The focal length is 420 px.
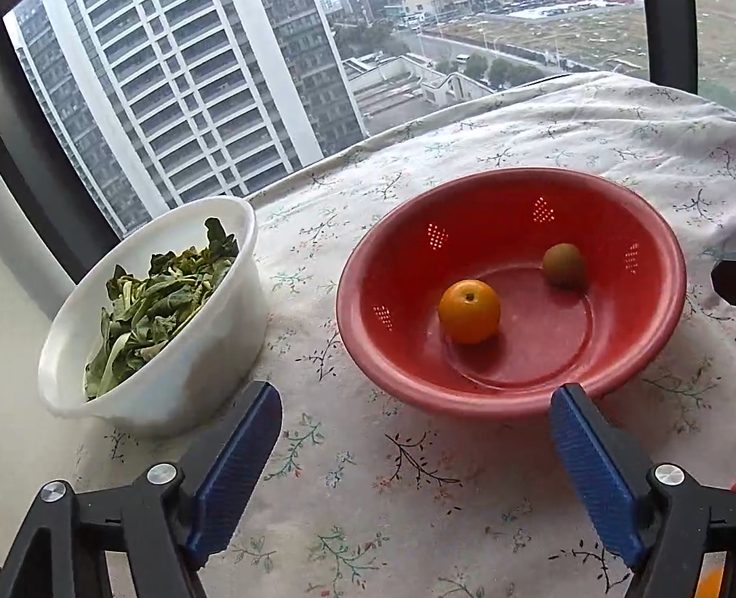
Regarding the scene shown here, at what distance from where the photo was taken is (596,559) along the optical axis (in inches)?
6.42

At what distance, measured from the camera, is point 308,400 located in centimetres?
30.8

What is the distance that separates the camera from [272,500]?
10.00 inches

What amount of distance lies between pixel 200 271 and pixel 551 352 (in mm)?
334

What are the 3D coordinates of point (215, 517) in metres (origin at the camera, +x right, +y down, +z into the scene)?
(-0.033, 0.046, 0.075)

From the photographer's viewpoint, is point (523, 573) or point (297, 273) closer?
point (523, 573)

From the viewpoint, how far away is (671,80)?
2.323 ft

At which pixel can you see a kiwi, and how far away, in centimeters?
(564, 265), 28.3 centimeters

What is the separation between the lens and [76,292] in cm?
38.8

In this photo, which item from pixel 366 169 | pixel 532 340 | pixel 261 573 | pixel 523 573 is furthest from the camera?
pixel 366 169

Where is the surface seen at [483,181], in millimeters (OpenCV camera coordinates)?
(94, -97, 326)

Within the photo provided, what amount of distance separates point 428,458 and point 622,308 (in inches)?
6.39

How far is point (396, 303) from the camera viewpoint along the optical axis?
0.308 metres

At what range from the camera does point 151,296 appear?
0.354 metres

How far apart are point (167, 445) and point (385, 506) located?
7.98 inches

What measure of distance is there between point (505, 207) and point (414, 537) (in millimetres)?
258

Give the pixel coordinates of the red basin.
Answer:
(512,387)

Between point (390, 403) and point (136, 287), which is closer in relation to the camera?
point (390, 403)

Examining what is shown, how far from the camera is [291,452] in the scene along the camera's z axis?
27.9 centimetres
